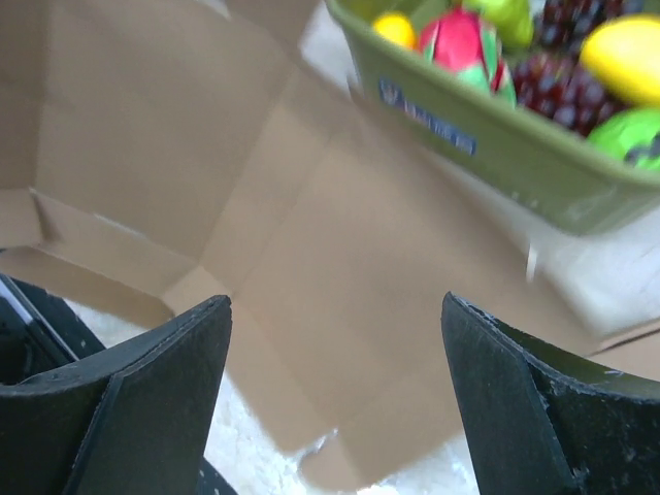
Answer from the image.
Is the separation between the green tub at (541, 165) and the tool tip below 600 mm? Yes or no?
yes
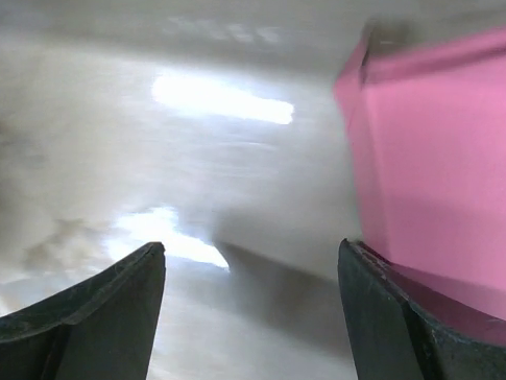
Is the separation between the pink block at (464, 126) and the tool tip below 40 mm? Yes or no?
no
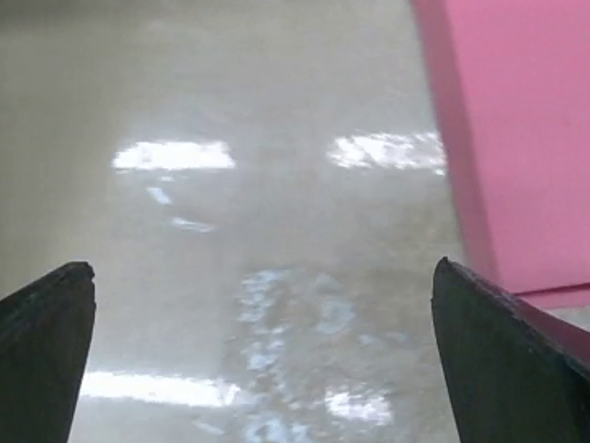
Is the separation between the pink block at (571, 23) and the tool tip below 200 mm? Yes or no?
yes
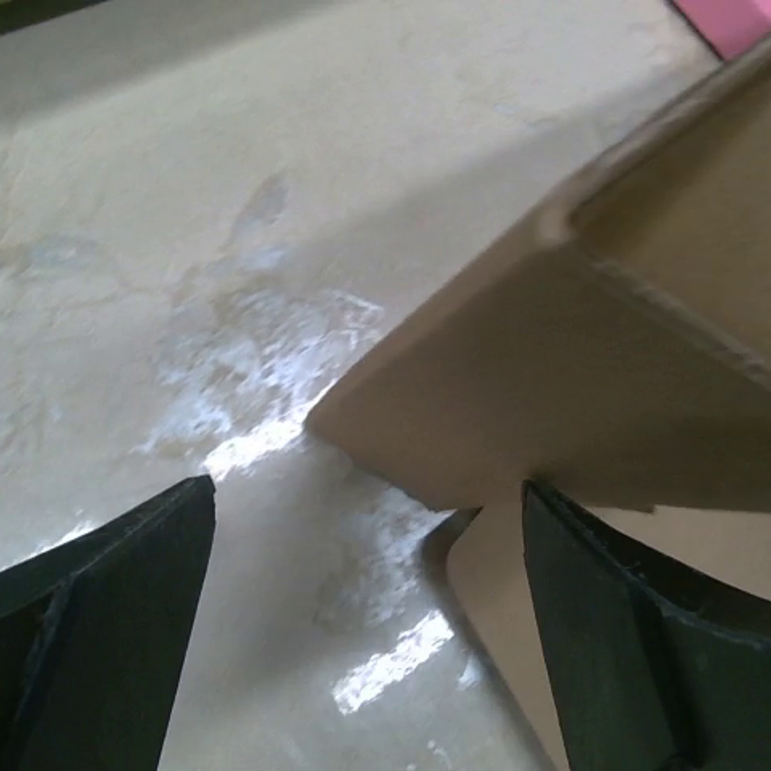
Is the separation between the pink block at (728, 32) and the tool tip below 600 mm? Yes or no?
yes
